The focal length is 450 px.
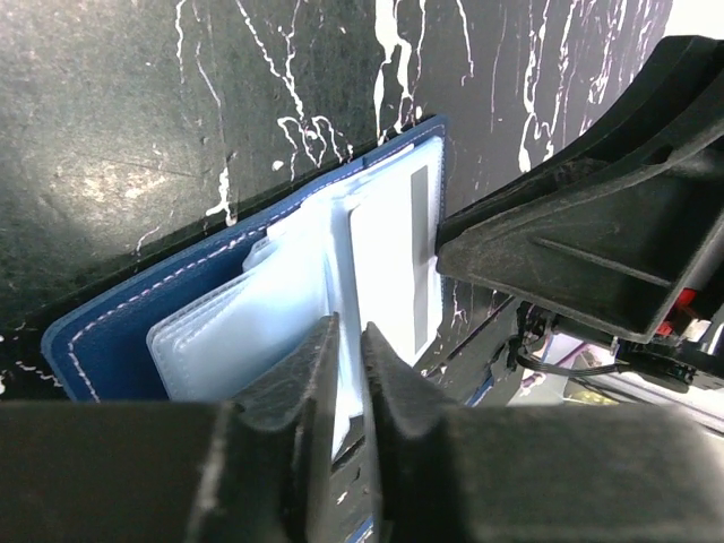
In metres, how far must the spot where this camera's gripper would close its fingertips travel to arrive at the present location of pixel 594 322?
0.091

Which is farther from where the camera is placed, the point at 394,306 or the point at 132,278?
the point at 394,306

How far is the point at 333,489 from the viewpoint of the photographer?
214mm

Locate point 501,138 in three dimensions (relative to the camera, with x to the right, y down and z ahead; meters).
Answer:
(0.079, -0.073, 0.236)

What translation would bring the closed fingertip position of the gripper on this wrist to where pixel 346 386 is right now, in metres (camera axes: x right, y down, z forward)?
(-0.001, 0.021, 0.011)

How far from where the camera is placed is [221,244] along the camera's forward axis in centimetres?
11.3

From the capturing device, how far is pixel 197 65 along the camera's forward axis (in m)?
0.098

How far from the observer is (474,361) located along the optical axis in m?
0.323

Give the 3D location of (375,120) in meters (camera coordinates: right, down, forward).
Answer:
(0.007, -0.053, 0.151)

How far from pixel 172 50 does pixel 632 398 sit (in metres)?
0.793

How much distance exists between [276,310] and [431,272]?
0.299ft

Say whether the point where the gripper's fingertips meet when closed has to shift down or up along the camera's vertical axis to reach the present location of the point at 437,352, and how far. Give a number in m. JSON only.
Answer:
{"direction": "down", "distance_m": 0.026}

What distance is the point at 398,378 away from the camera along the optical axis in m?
0.094

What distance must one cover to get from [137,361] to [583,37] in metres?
0.328

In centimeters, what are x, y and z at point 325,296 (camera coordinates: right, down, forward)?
(-0.9, 0.7, 13.8)

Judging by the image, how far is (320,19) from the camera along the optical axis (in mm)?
120

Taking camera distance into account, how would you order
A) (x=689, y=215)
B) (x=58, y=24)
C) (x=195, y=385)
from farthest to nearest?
(x=689, y=215) → (x=195, y=385) → (x=58, y=24)

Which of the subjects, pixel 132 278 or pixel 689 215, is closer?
pixel 132 278

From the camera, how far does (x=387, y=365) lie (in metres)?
0.102

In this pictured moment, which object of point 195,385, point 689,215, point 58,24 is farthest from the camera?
point 689,215

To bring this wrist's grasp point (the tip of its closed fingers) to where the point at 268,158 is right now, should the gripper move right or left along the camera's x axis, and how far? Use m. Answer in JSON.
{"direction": "left", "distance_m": 0.022}

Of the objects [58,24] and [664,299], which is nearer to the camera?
[58,24]

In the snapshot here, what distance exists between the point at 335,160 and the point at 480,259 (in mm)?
66

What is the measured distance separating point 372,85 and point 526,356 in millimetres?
299

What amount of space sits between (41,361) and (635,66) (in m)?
0.530

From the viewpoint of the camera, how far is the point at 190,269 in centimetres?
10.7

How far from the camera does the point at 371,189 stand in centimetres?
14.2
